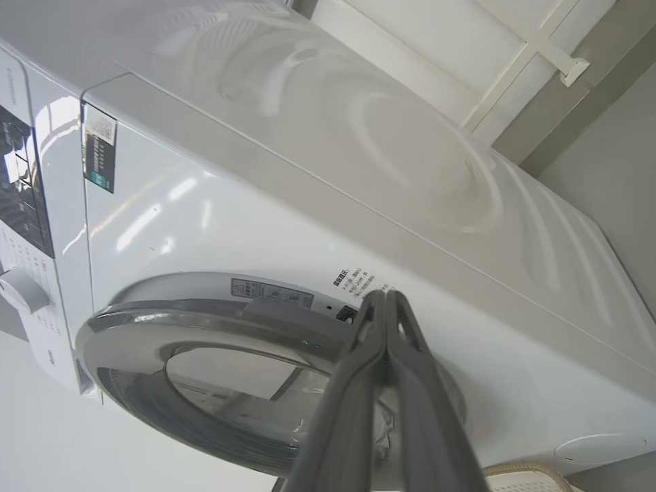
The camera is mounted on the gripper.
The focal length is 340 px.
Prompt: Planning a pinch grasp: is the knob narrower than the 3 cm finger gap?
Response: no

